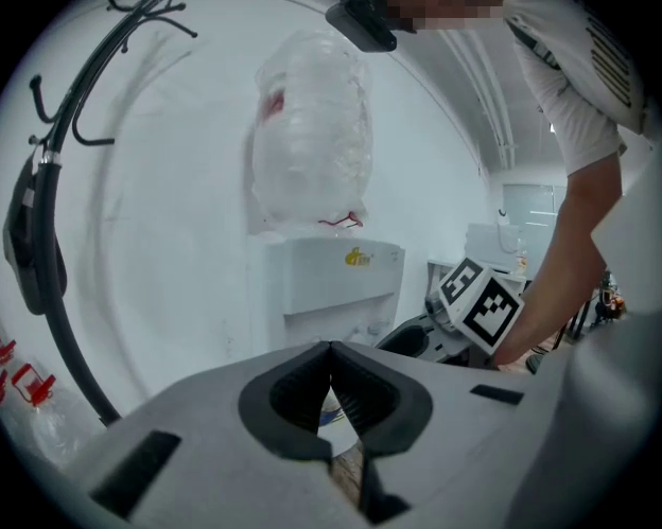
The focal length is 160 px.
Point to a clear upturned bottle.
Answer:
(312, 133)

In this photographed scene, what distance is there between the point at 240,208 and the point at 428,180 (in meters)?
1.109

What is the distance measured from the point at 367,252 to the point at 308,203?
12.9 cm

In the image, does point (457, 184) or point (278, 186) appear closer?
point (278, 186)

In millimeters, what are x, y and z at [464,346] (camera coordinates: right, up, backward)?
(122, -75, -112)

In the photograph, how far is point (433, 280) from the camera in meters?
1.050

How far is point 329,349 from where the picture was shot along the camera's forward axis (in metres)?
0.096

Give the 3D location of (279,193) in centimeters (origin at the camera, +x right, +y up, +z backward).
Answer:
(-8.9, 12.3, -25.6)

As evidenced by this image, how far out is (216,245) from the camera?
362mm

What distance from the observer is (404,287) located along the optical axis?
2.896 feet

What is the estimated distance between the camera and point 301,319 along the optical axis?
23.1cm

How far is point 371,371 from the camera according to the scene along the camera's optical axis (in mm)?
67

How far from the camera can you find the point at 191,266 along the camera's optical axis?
33.7cm

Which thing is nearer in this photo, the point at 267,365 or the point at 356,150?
the point at 267,365

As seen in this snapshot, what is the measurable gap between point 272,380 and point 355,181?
300 mm

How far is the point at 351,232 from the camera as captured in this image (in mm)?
317

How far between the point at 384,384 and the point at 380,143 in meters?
0.888
